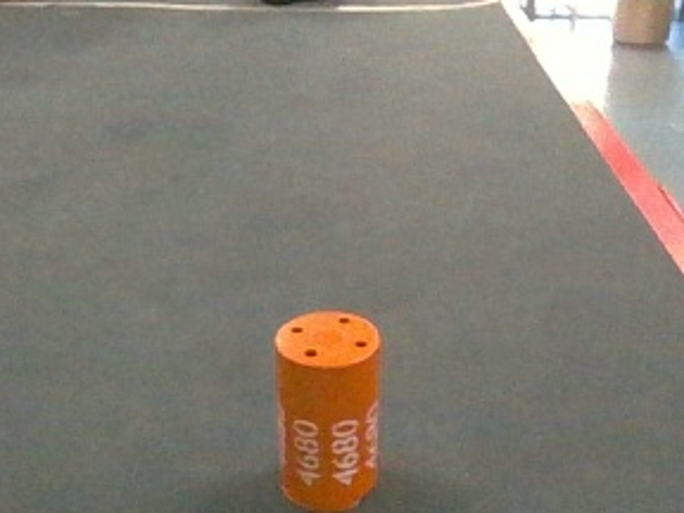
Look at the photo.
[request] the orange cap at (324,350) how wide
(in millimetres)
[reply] 43mm.
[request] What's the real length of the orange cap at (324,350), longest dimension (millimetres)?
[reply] 89mm.
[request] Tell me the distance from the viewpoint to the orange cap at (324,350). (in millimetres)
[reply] 396mm.
